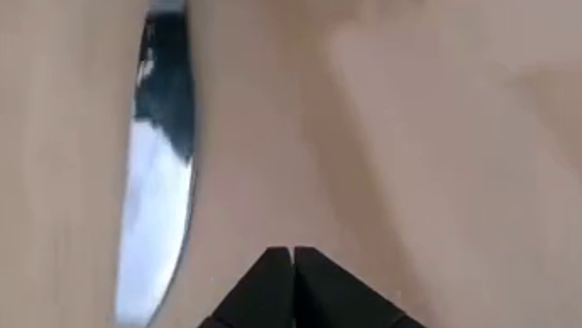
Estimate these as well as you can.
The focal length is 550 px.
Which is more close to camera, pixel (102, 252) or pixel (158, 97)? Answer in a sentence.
Looking at pixel (102, 252) and pixel (158, 97), the camera sits closer to pixel (102, 252).
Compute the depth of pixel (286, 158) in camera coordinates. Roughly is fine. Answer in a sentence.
In camera coordinates, pixel (286, 158) has a depth of 15cm.
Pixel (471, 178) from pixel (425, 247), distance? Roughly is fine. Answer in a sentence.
From pixel (471, 178) to pixel (425, 247) it is 2cm.
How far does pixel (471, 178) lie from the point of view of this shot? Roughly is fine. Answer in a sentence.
The camera sees pixel (471, 178) at a depth of 14cm.
